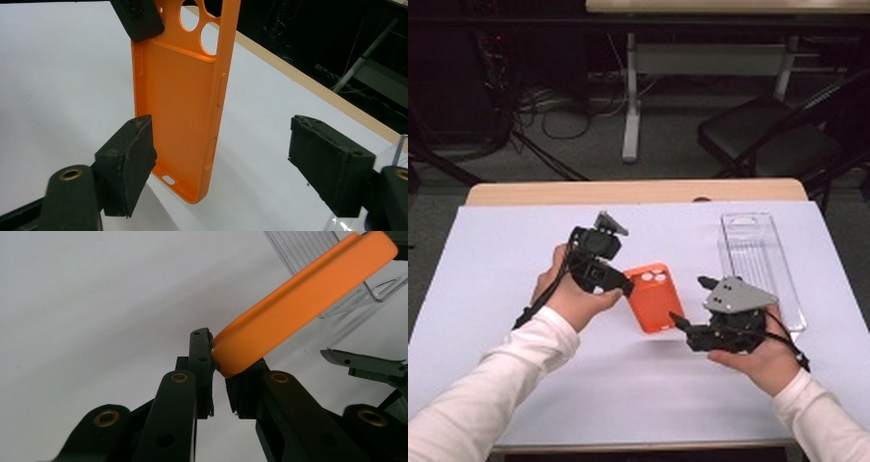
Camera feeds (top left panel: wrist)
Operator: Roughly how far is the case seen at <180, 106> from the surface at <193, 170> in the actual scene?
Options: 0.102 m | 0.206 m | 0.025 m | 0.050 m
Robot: 0.050 m
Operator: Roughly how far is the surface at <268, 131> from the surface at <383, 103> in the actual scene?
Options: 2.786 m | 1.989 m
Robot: 1.989 m
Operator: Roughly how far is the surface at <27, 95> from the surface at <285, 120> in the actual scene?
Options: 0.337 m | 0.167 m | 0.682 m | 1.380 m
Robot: 0.337 m
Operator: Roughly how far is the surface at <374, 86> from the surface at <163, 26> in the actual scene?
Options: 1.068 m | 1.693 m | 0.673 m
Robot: 1.693 m
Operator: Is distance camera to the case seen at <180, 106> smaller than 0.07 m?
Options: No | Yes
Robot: No
